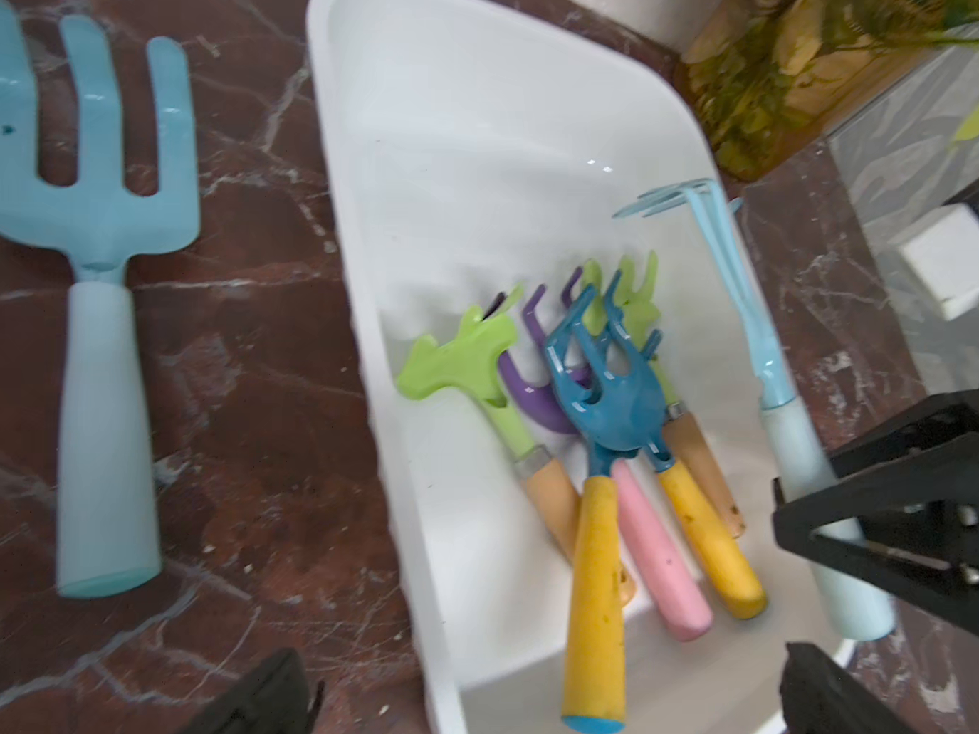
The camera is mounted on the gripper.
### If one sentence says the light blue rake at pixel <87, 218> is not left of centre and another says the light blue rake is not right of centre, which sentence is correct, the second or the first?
the second

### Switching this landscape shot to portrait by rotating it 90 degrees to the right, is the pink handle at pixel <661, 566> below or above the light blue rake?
below

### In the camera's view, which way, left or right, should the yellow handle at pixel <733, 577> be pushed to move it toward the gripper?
left

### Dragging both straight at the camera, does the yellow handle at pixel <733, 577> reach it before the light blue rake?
no

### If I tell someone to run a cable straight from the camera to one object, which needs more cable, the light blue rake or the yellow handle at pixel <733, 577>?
the yellow handle

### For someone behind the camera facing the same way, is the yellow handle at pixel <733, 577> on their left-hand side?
no

